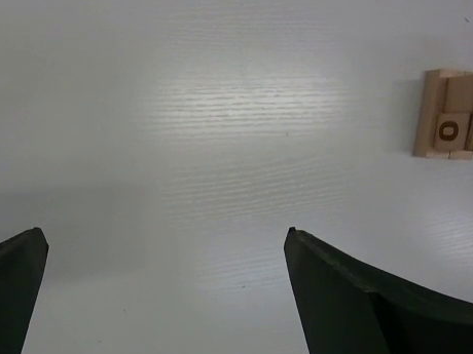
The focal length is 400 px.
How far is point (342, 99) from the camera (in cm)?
33.2
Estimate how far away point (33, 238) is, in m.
0.14
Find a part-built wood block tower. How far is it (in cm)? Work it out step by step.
Pixel: (464, 103)
Edges: (460, 158), (463, 72)
Size in pixels = sqrt((463 - 460)^2 + (158 - 72)^2) = 86 px
True size: about 7.5 cm
Distance from the camera = focal length * true size / size in pixels = 400 * 7.5 / 86 = 34.9 cm
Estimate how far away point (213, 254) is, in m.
0.33
